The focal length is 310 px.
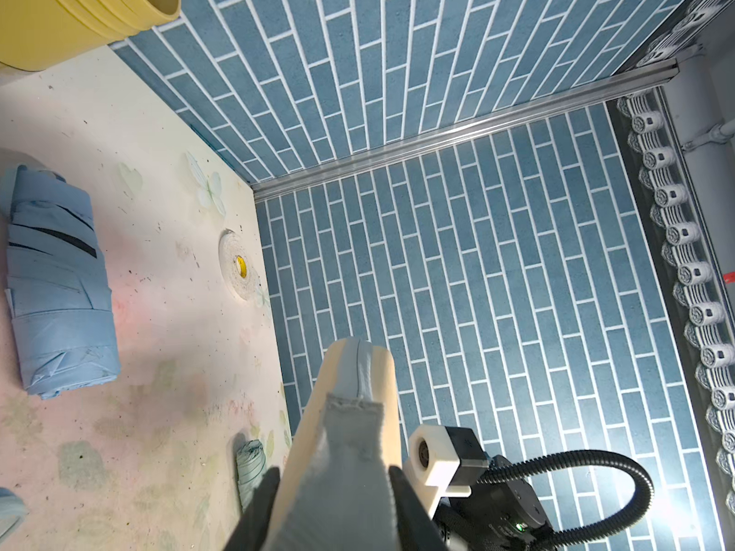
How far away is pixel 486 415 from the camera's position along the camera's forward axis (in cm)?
71.3

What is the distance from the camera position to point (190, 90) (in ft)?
1.538

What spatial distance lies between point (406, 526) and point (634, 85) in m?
1.002

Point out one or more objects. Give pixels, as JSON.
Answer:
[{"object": "sleeve", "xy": [341, 430]}]

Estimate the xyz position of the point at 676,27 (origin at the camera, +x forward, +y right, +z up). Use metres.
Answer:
(0.664, 0.555, 0.420)

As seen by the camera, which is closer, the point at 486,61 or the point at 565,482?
the point at 486,61

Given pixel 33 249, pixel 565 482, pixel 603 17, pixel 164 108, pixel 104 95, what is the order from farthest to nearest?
1. pixel 565 482
2. pixel 603 17
3. pixel 164 108
4. pixel 104 95
5. pixel 33 249

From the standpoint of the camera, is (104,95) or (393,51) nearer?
(104,95)

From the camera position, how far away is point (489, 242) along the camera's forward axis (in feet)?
2.501

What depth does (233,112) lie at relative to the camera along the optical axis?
534 millimetres

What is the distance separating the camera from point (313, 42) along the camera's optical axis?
46.2 cm

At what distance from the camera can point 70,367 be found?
0.623ft

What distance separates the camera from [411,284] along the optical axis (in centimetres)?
76.0

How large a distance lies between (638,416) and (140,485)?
896 millimetres

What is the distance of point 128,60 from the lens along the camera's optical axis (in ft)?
1.300

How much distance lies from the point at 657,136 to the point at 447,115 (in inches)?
17.99

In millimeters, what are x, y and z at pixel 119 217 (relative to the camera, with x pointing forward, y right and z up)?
(310, -269, 58)

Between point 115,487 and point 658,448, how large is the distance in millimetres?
945
